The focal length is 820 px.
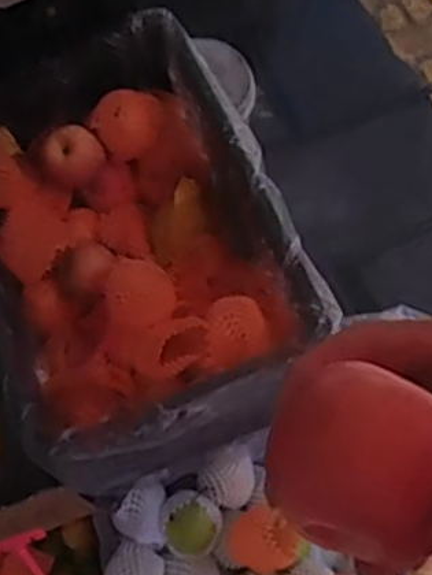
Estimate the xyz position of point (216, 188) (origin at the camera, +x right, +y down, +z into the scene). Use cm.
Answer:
(-0.1, -13.5, 112.5)

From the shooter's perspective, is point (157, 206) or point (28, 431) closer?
point (28, 431)

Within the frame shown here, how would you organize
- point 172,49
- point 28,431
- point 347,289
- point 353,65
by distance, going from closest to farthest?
point 28,431 → point 172,49 → point 347,289 → point 353,65

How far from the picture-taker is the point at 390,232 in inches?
64.26

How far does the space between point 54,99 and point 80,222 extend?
183 millimetres

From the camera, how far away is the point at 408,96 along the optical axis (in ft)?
5.92

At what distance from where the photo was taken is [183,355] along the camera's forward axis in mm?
907

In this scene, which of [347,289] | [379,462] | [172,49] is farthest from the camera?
[347,289]

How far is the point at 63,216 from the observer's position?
1.05 meters

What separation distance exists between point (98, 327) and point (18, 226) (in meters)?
0.16

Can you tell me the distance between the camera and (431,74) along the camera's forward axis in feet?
5.96

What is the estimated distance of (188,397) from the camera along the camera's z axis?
873 mm

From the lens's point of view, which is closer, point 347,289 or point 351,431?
point 351,431

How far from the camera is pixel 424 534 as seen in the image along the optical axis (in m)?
0.24

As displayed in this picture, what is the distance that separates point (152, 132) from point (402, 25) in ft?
3.42

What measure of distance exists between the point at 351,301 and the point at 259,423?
1.677 ft

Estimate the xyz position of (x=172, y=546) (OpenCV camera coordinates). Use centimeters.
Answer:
(-6.0, 35.4, 110.3)

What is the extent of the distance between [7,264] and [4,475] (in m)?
0.26

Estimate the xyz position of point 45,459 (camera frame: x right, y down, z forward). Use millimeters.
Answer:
(-182, 184, 861)

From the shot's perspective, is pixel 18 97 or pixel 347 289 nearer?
pixel 18 97

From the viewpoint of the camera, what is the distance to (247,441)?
112.1cm

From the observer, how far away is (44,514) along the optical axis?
1.05 meters

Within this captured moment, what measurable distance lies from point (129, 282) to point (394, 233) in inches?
31.16
